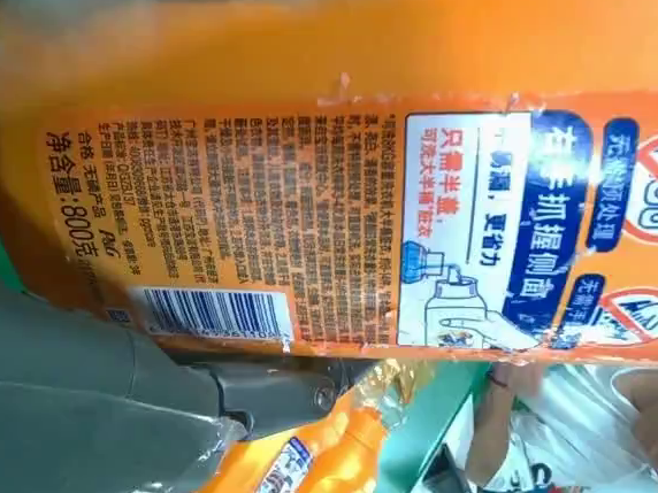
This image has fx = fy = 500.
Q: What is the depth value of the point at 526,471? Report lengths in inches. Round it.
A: 43 in
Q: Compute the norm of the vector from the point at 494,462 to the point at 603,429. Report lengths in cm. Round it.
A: 22 cm
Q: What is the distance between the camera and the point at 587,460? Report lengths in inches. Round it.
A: 41 in
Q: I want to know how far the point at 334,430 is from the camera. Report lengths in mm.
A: 395 mm
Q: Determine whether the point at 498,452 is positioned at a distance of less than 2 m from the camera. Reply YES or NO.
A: YES
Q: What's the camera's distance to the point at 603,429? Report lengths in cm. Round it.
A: 103 cm
